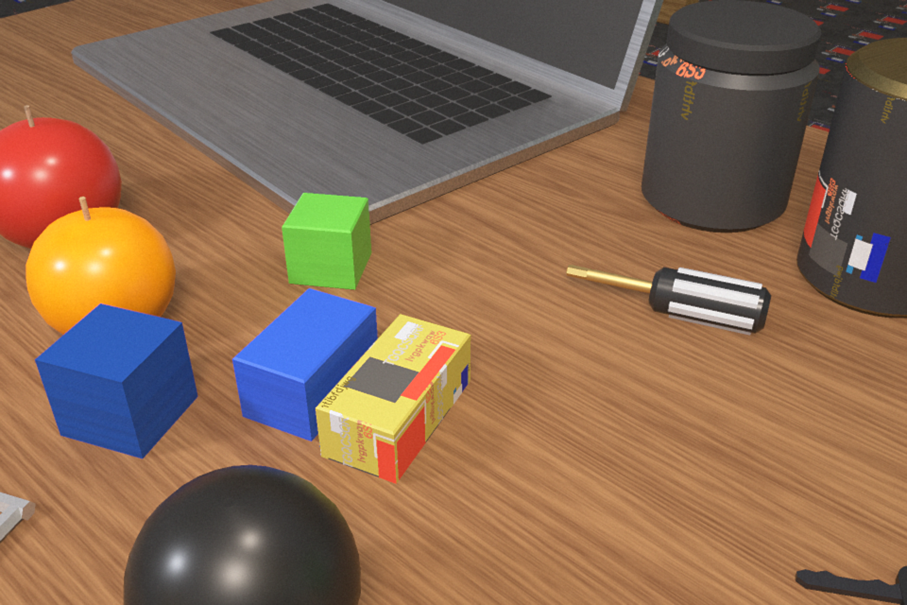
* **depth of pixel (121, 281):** 38.0cm.
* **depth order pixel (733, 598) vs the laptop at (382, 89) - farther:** The laptop at (382, 89).
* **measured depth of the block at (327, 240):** 43.0cm.
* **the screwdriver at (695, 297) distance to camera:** 41.0cm.
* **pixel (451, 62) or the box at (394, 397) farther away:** Pixel (451, 62).
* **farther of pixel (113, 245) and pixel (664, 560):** Pixel (113, 245).
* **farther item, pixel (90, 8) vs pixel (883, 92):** Pixel (90, 8).
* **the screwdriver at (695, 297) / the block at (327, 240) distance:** 17.1cm.
